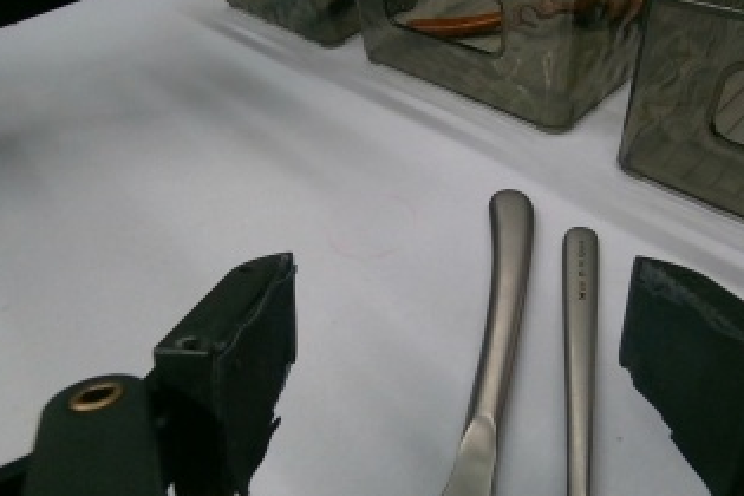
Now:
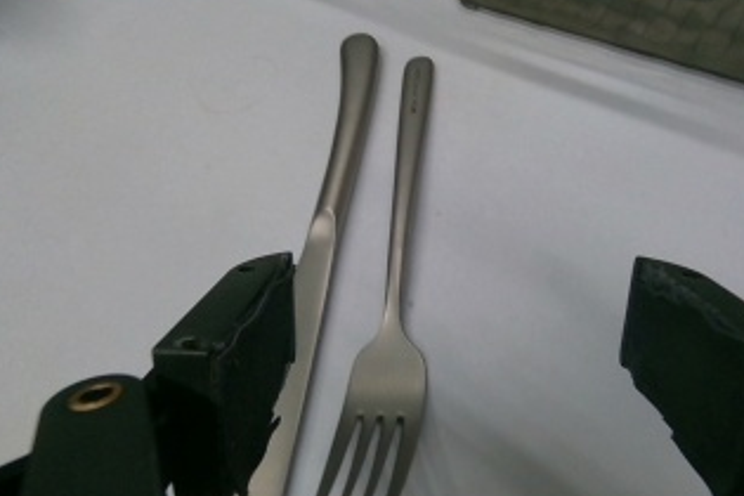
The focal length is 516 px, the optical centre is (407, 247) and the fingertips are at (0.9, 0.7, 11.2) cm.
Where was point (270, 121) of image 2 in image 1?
[410, 278]
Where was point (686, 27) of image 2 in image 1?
out of view
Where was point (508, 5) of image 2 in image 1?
[676, 180]
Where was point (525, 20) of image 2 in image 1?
[700, 199]
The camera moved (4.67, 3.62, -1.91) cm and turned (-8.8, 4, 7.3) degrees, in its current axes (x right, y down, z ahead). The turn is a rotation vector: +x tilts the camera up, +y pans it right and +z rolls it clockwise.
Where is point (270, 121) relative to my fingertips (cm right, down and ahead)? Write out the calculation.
In image 1: (410, 278)
Lens distortion: small
Without the rotation = (410, 278) rotated by (8.8, -4, -7.3) degrees = (373, 200)
Disparity in x = 373 - 270 = 103 px
Pixels from centre = 373 - 407 = -34 px
Depth = (focal length * move right - pixels from centre * move ahead) / disparity = (516 * 4.67 - (-34) * (-1.91)) / 103 = (2409.72 - 64.94) / 103 = 2344.78 / 103 = 22.8 cm
Right of the camera = (x - centre x) * depth / focal length = (270 - 407) * 22.8 / 516 = -6.1 cm
Down from the camera = (y - centre y) * depth / focal length = (121 - 247) * 22.8 / 516 = -5.6 cm
Offset = (right, down, depth) - fingertips = (-6.1, -5.6, 22.8) - (0.9, 0.7, 11.2) = (-7.0, -6.3, 11.6) cm
Between the fingers? no
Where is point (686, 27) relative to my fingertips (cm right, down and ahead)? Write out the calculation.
In image 1: out of view, so can't triangulate
Depth ~ 18.8 cm
Right of the camera ~ 10.3 cm
Down from the camera ~ -8.1 cm
Offset = (right, down, depth) - fingertips = (10.3, -8.1, 18.8) - (0.9, 0.7, 11.2) = (9.4, -8.8, 7.6) cm
Between the fingers? no
